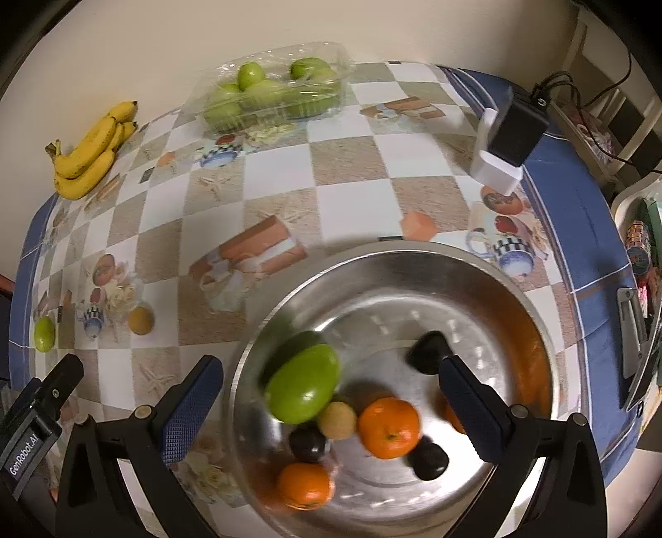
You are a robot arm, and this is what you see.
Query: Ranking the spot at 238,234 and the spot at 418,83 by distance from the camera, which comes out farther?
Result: the spot at 418,83
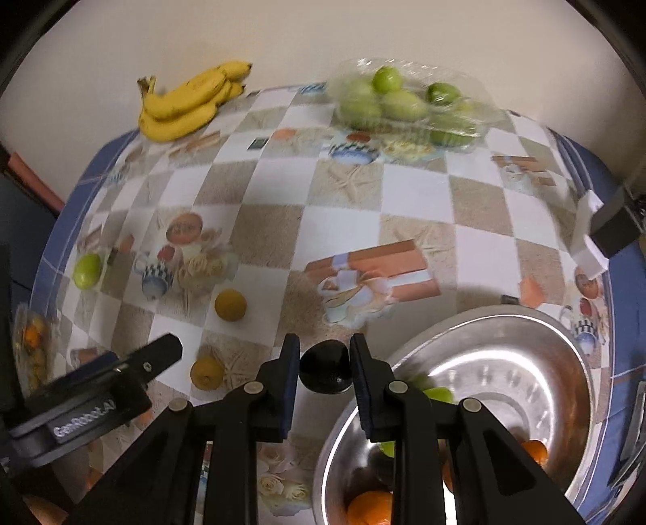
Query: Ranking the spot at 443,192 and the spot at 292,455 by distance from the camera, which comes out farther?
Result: the spot at 443,192
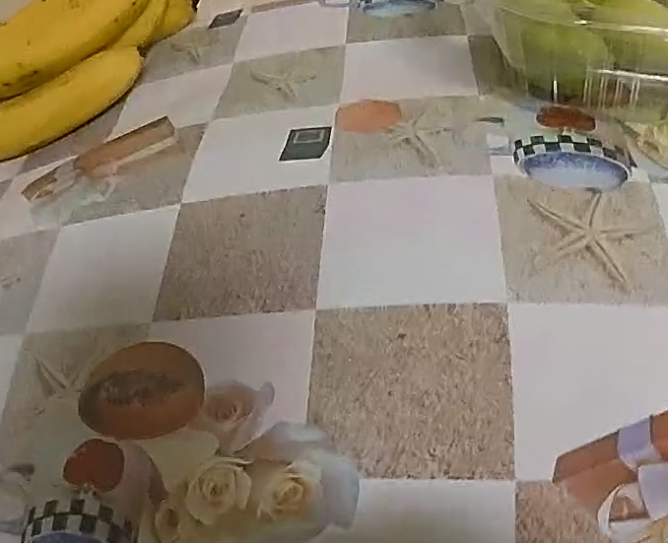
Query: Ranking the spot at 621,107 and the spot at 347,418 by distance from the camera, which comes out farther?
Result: the spot at 621,107
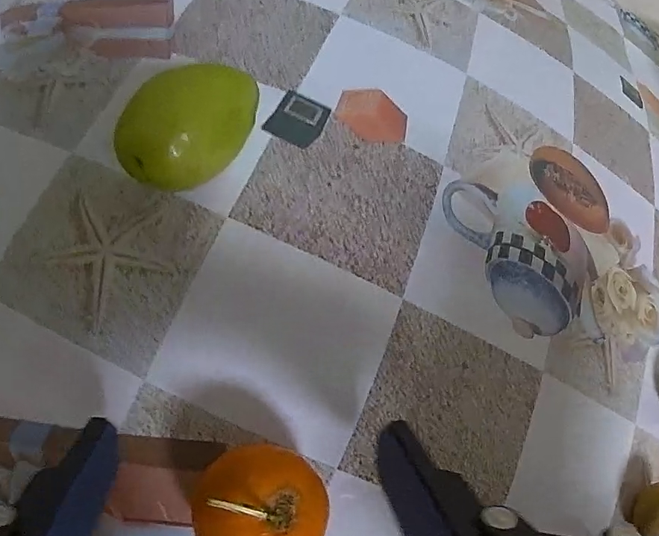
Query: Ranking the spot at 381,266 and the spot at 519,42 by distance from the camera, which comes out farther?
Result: the spot at 519,42
